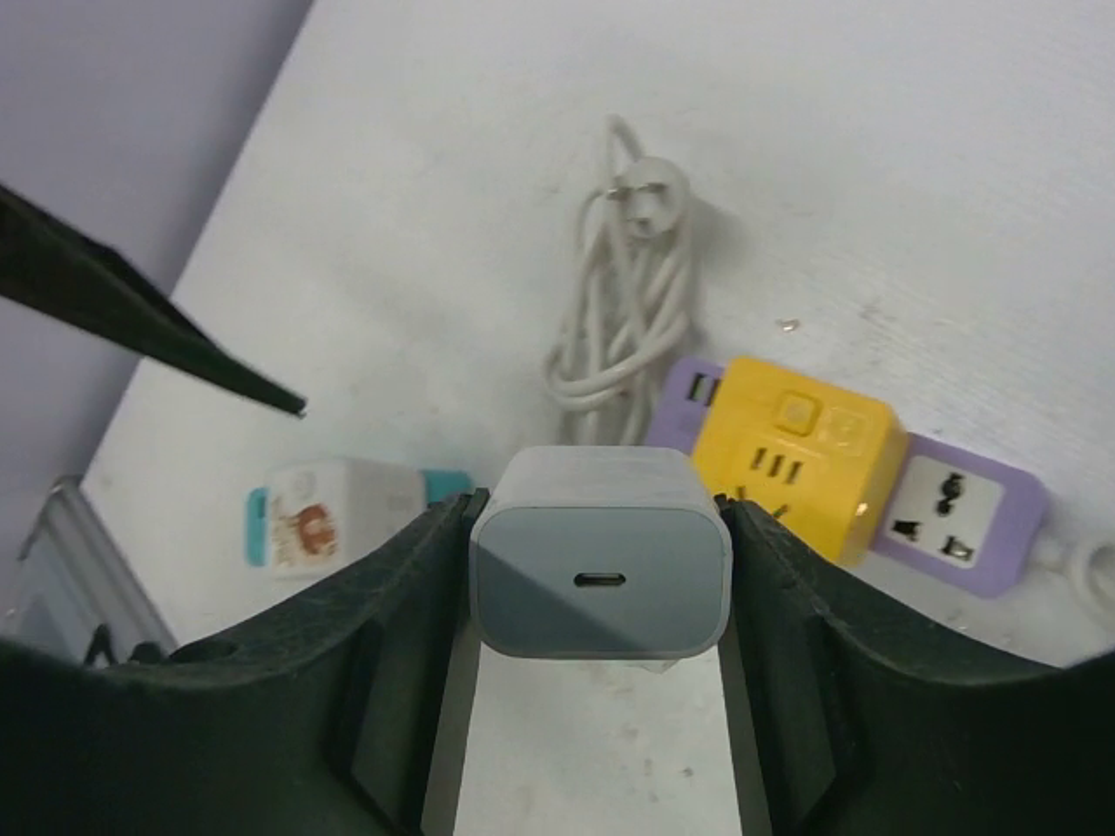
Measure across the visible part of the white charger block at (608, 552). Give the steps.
Actual span ≈ 3.9 cm
Edge pixels: (471, 552), (730, 552)
Span in the image = 730 - 471 = 259 px
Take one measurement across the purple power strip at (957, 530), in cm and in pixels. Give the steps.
Actual span ≈ 4.8 cm
Edge pixels: (941, 578), (983, 457)
Span in the image = √((983 - 941)² + (578 - 457)²) = 128 px
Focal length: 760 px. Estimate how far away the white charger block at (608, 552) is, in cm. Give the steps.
Depth = focal length · actual span / span in the image = 760 · 3.9 / 259 = 11.4 cm
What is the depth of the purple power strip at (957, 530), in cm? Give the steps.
Depth = focal length · actual span / span in the image = 760 · 4.8 / 128 = 28.5 cm
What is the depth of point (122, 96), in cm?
52.2
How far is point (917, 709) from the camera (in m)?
0.05
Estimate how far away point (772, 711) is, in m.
0.10
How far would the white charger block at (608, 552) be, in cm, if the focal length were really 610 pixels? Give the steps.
Depth = focal length · actual span / span in the image = 610 · 3.9 / 259 = 9.2 cm
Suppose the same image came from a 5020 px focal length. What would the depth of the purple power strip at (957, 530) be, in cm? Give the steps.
Depth = focal length · actual span / span in the image = 5020 · 4.8 / 128 = 188.2 cm
